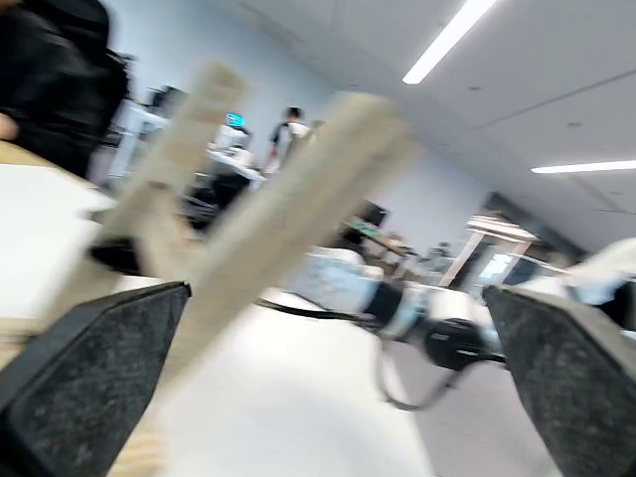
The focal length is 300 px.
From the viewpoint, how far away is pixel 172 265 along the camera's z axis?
0.587ft

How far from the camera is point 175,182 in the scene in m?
0.223

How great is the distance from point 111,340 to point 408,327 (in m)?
0.290

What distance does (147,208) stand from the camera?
22.2 centimetres

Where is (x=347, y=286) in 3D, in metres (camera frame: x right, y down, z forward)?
(0.031, 0.051, 0.316)

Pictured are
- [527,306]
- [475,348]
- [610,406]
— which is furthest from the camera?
[475,348]

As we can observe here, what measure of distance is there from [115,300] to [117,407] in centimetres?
2.3

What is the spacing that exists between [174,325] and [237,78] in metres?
0.180

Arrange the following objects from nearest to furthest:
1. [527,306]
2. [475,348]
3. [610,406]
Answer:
[610,406]
[527,306]
[475,348]

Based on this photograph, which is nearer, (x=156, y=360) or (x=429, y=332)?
(x=156, y=360)

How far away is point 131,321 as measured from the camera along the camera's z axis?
69 millimetres

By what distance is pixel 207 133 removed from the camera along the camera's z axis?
0.221 m

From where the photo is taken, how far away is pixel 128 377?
0.224 ft

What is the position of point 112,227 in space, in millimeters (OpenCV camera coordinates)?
(-144, -7, 220)

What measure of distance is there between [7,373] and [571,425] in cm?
10.3

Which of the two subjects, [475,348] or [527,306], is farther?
[475,348]

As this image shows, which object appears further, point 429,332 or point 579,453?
point 429,332

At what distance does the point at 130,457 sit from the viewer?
19.7 cm

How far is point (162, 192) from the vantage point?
0.731ft

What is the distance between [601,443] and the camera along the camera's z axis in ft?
0.164

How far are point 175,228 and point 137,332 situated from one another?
139 millimetres

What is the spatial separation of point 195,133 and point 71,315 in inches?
7.15

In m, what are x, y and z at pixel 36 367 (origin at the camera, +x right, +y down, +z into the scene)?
(-0.045, 0.021, 0.048)
